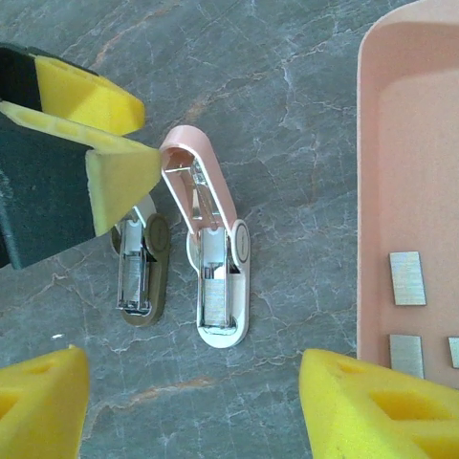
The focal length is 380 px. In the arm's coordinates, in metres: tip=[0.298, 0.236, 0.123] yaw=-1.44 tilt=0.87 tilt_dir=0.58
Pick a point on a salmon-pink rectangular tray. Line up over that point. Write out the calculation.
Salmon-pink rectangular tray: pixel (426, 76)
Spot straight below the gripper: (293, 354)
Error right in the picture ≈ 0.079 m
Error up in the picture ≈ 0.133 m
Picture right, in the arm's axes = (cos(yaw), sin(yaw)) = (cos(-1.44), sin(-1.44)) = (0.130, -0.991)
Picture up, in the arm's axes = (-sin(yaw), cos(yaw)) = (0.991, 0.130)
Move = error right × picture right + error up × picture up = 0.079 × (0.130, -0.991) + 0.133 × (0.991, 0.130) = (0.142, -0.061) m
Goal = tip + move = (0.298, 0.236) + (0.142, -0.061) = (0.440, 0.175) m
Distance to move = √(0.142² + (-0.061)²) = 0.155 m
Lined up before the move (within 0.02 m)? 0.155 ≥ 0.02, so no
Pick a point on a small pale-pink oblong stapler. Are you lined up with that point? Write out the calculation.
Small pale-pink oblong stapler: pixel (218, 236)
Spot straight below the gripper: (293, 354)
Error right in the picture ≈ -0.029 m
Error up in the picture ≈ 0.058 m
Picture right, in the arm's axes = (cos(yaw), sin(yaw)) = (cos(-1.44), sin(-1.44)) = (0.130, -0.991)
Picture up, in the arm's axes = (-sin(yaw), cos(yaw)) = (0.991, 0.130)
Move = error right × picture right + error up × picture up = -0.029 × (0.130, -0.991) + 0.058 × (0.991, 0.130) = (0.054, 0.036) m
Goal = tip + move = (0.298, 0.236) + (0.054, 0.036) = (0.352, 0.272) m
Distance to move = √(0.054² + 0.036²) = 0.065 m
Lined up (within 0.02 m)? 0.065 ≥ 0.02, so no
